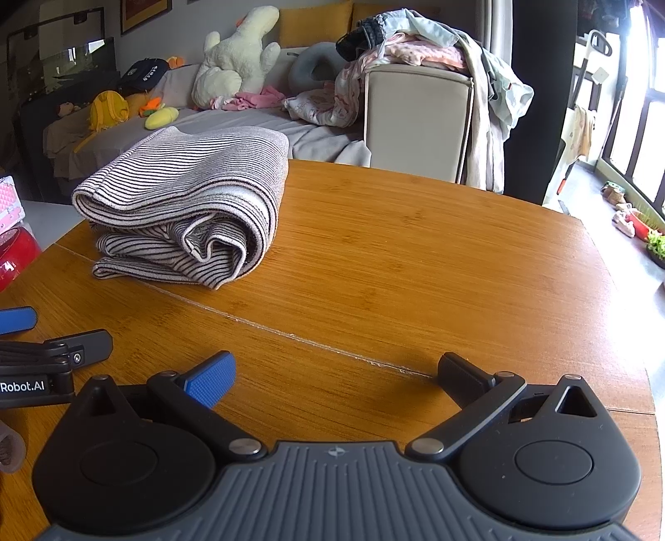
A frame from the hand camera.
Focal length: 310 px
Q1. Does the surface at (416, 127) appear deeper in the image than the table @ (416, 271)?
A: No B: Yes
A1. B

Q2. Please verify whether the lens is less than 1.5 inches from the surface at (579, 403).
A: Yes B: No
A2. B

Q3. Of the surface at (100, 278) and the surface at (586, 319), which is a longer way from the camera?
A: the surface at (100, 278) B: the surface at (586, 319)
A3. A

Q4. Depth reading at the surface at (242, 30)?
A: 26.0 inches B: 42.2 inches
A4. B

Q5. For this image, determine the depth of the surface at (269, 127).
A: 84.9 inches B: 53.2 inches C: 33.4 inches D: 20.9 inches
A5. C

Q6. Give an estimate of the distance between the surface at (579, 403) and the table @ (416, 271).
A: 6.3 inches B: 3.2 inches
A6. A

Q7. Distance from the surface at (586, 319) to the surface at (416, 127)?
A: 46.9 inches B: 22.9 inches
A7. B

Q8. please estimate depth for the surface at (232, 152)
A: 8.8 inches B: 17.7 inches
A8. A

